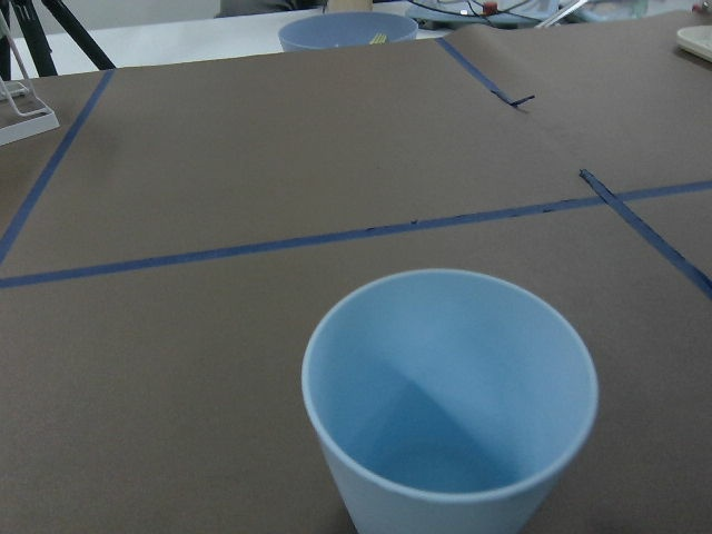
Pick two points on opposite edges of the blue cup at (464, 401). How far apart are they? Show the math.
Actual size ≈ 7.3 cm
Edge pixels: (304, 401), (597, 401)
Size in pixels = 597 - 304 = 293 px
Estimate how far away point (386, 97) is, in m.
0.51
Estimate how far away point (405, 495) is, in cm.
11.2
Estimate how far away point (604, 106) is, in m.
0.47
